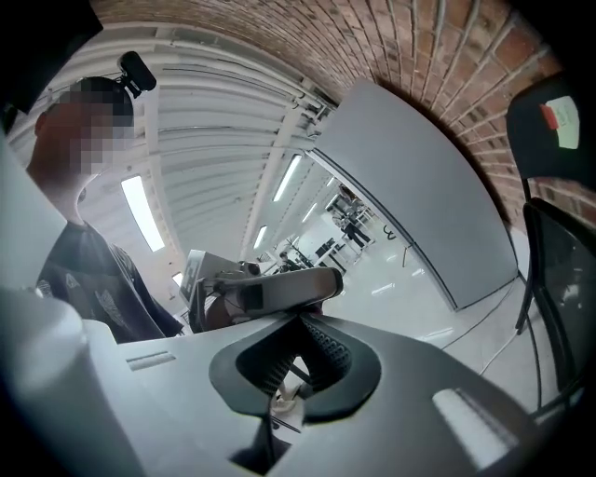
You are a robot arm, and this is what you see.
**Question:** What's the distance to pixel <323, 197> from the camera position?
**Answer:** About 14 ft

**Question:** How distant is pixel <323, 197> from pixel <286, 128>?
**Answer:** About 8 ft

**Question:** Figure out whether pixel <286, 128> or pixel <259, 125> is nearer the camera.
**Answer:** Pixel <259, 125>

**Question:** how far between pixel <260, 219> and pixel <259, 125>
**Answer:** About 8 ft

